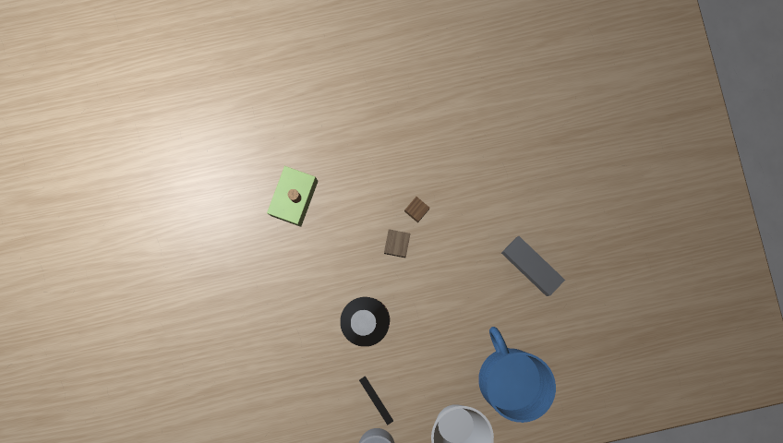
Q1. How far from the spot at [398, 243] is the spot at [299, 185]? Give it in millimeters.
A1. about 156 millimetres

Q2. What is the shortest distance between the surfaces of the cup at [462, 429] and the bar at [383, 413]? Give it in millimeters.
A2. about 57 millimetres

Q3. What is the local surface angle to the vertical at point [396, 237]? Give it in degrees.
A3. about 90°

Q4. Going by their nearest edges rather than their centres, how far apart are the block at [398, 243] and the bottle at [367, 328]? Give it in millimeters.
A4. about 63 millimetres

